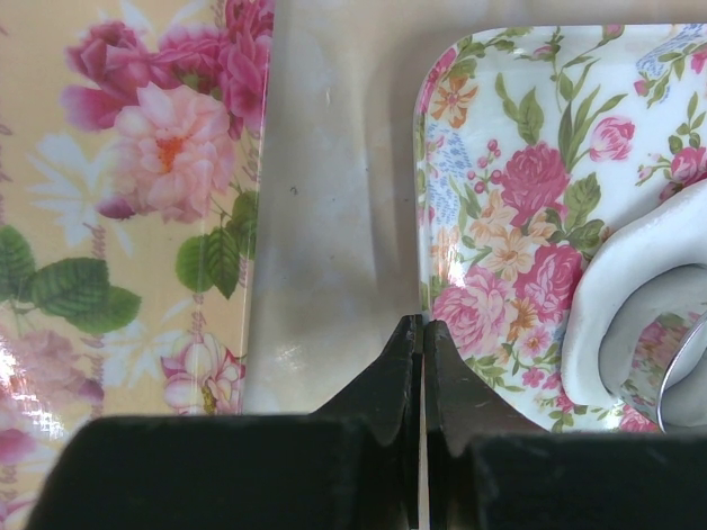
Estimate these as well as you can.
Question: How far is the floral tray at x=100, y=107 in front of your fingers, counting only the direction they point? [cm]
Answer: approximately 1.5cm

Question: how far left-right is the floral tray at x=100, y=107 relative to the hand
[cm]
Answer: left: 7.1cm

